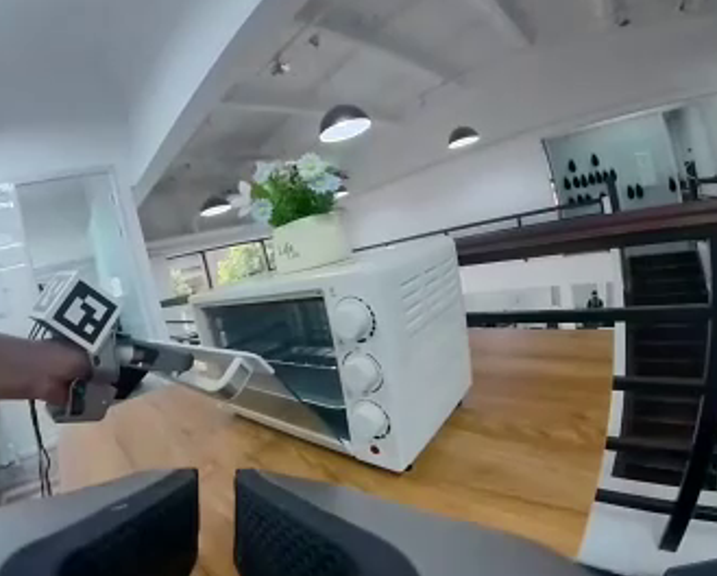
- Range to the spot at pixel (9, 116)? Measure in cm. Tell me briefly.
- Close to 164 centimeters.
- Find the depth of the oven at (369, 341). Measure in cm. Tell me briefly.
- It's roughly 37 centimeters from the lens.
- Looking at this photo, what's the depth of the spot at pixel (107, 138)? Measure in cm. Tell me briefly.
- Maybe 242 centimeters.
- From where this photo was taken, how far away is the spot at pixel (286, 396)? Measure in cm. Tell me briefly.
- The depth is 52 centimeters.
